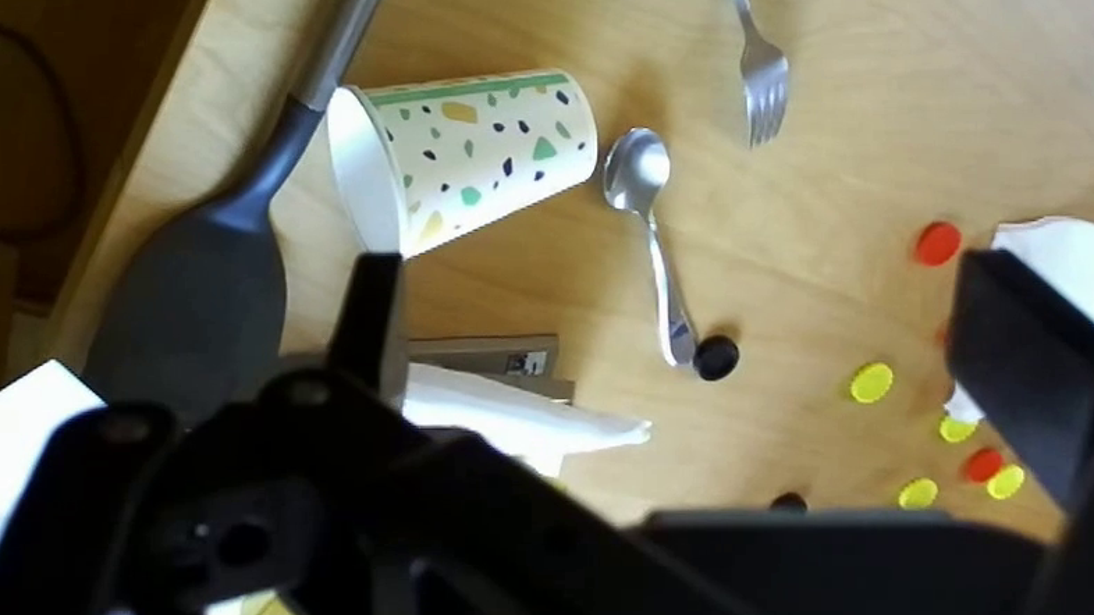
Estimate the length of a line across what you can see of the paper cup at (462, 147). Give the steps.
Actual size ≈ 6.9 cm
Edges: (457, 79), (470, 229)
Size in the image = sqrt((470 - 457)^2 + (229 - 79)^2) = 151 px
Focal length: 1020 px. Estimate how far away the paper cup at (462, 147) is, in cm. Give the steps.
Distance from the camera = focal length * actual size / size in the image = 1020 * 6.9 / 151 = 46.6 cm
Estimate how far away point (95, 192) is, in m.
1.223
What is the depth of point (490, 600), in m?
0.082
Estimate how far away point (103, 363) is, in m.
0.476
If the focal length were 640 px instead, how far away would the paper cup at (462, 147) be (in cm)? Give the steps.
Distance from the camera = focal length * actual size / size in the image = 640 * 6.9 / 151 = 29.2 cm
